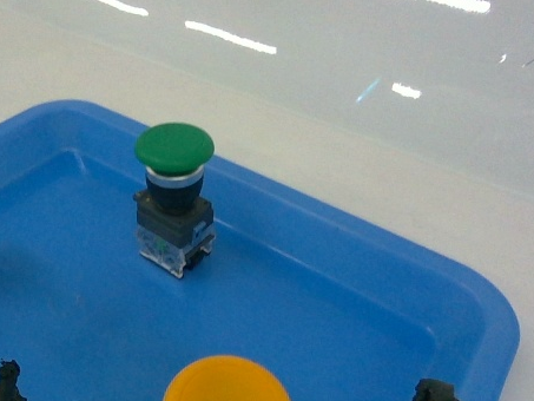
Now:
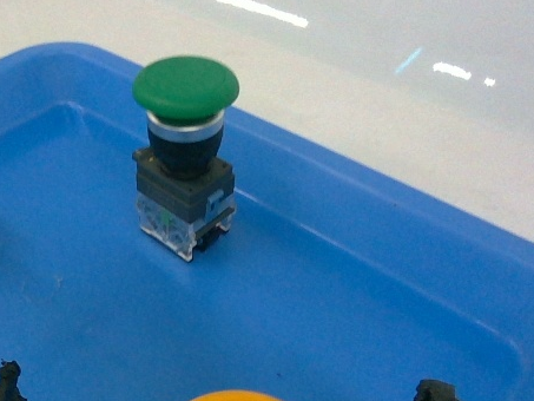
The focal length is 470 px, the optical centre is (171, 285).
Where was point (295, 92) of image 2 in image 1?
[261, 135]
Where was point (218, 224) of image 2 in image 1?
[202, 248]
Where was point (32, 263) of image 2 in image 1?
[54, 284]
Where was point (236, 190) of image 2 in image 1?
[215, 220]
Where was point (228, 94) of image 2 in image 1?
[206, 153]
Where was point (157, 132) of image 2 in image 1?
[154, 181]
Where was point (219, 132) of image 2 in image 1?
[201, 179]
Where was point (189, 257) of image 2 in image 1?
[180, 275]
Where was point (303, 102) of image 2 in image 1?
[268, 143]
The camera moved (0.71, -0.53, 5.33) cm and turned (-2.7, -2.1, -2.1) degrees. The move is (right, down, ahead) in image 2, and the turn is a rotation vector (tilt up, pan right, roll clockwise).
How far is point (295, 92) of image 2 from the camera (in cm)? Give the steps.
Same point in image 1: (261, 135)
Lens distortion: small
Corrected for the turn = (261, 135) rotated by (2.7, 2.1, 2.1) degrees = (287, 113)
Shift in y = 113 − 92 = 21 px
Pixels from centre = 113 − 285 = -172 px
Depth = (focal length × move down − pixels from centre × move ahead) / shift = (470 × (-0.53) − (-172) × 5.33) / 21 = (-249.1 − (-916.76)) / 21 = 667.66 / 21 = 31.8 cm
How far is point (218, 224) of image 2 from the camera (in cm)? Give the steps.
Same point in image 1: (202, 248)
Lens distortion: small
Corrected for the turn = (202, 248) rotated by (2.7, 2.1, 2.1) degrees = (221, 227)
Shift in x = 221 − 218 = 3 px, too small to triangulate
Estimated depth ≈ 21.3 cm
